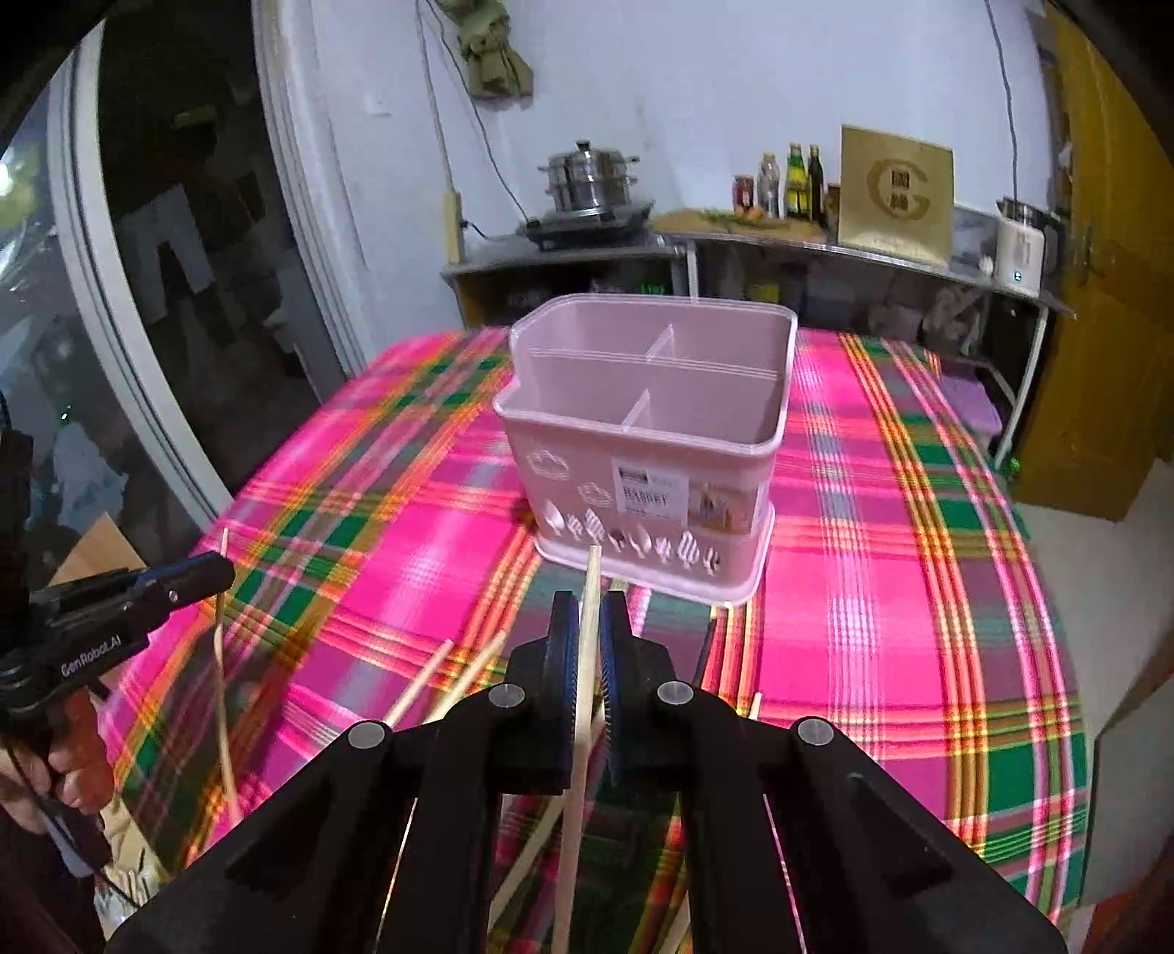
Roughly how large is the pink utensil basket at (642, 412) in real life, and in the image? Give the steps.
Physical size ≈ 17.0 cm
Edge pixels: (620, 577), (653, 296)
Size in pixels = sqrt((653 - 620)^2 + (577 - 296)^2) = 283 px
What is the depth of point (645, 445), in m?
0.200
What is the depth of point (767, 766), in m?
0.063
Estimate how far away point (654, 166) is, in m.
1.213
